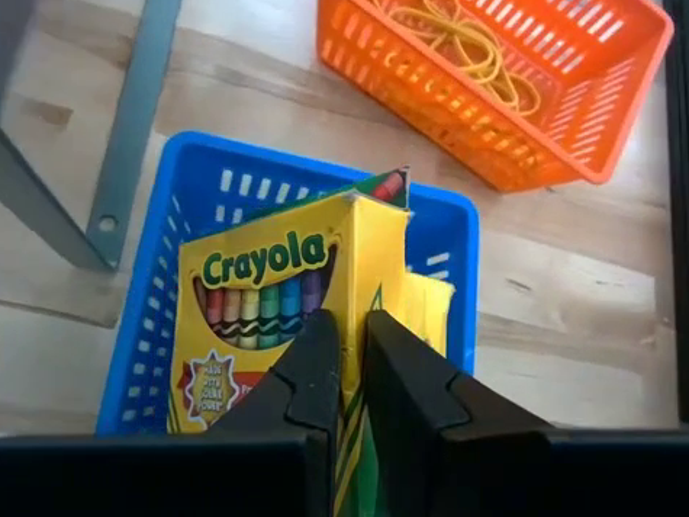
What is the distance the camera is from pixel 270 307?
12.4 cm

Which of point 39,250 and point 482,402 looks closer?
point 482,402

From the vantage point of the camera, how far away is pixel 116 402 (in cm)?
13.0

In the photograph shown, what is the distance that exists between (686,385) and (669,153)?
141 mm

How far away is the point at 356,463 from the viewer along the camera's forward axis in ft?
0.327

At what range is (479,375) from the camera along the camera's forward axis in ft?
0.751

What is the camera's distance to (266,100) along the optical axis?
22.9 centimetres

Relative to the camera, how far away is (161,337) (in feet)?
0.491

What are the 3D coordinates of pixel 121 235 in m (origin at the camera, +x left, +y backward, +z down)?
(0.094, -0.193, -0.009)

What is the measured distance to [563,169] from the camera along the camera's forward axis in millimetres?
209

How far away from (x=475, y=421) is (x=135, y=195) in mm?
182

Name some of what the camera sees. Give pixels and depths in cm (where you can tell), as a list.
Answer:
- blue mesh basket [166, 275]
- green-and-yellow crayon box [271, 296]: 12.4 cm

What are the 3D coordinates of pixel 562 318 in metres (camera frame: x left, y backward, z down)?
(-0.112, -0.251, 0.031)

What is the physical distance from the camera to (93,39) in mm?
210

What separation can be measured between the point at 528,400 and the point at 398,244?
0.156 m

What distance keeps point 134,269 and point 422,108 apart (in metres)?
0.154

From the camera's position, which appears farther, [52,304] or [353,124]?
[353,124]

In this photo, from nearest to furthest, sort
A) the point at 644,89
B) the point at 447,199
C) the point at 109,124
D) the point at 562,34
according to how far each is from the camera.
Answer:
the point at 447,199, the point at 109,124, the point at 644,89, the point at 562,34
